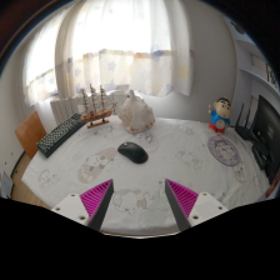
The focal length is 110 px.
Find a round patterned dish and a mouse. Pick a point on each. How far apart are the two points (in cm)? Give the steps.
Round patterned dish: at (225, 151), depth ≈ 42.9 cm
Mouse: at (133, 153), depth ≈ 40.1 cm
Difference in the image plane ≈ 46.5 cm
Depth difference = 42.9 - 40.1 = 2.8 cm
Straight-line distance = sqrt(difference in the image plane^2 + depth difference^2) = sqrt(46.5^2 + 2.8^2) = 46.6 cm
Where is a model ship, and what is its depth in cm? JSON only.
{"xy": [96, 108], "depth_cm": 54.3}
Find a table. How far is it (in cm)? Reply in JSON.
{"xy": [75, 175], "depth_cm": 32.7}
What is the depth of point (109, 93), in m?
0.747
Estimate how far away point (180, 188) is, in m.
0.121
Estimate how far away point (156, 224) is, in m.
0.222
